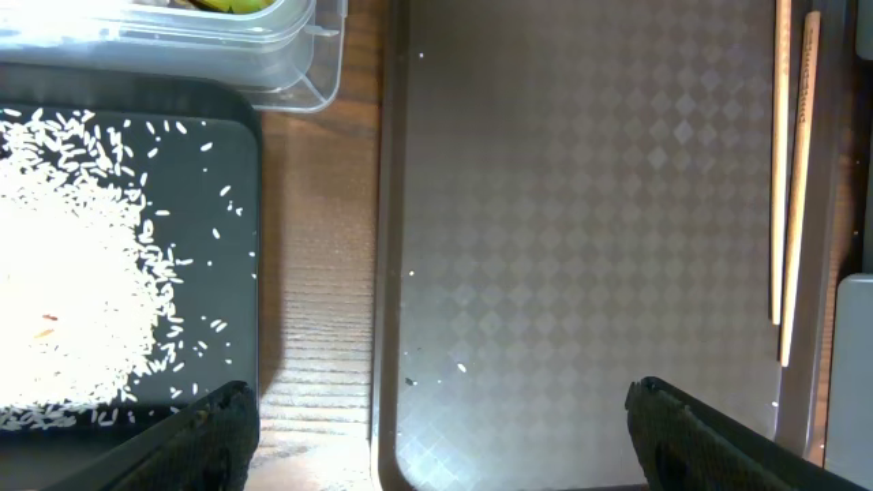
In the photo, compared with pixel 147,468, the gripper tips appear higher.
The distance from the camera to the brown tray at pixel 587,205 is 27.8 cm.
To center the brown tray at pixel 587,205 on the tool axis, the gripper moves 9.3 cm right and 2.7 cm down.
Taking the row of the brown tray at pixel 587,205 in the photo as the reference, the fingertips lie below it.
